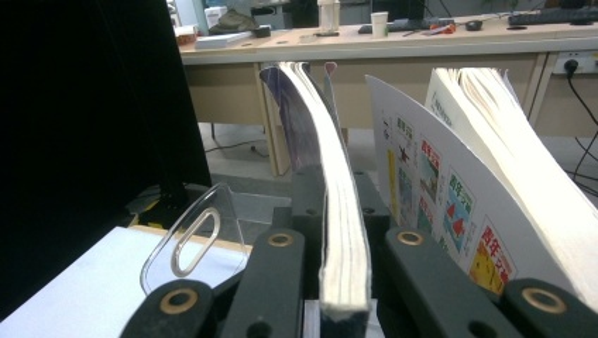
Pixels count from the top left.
point <270, 51> distance from lens:
145.2 centimeters.
point-to-point distance point <150, 223>–point <131, 186>:
21.5 centimeters.
white illustrated cover (x, y):
<439, 204>
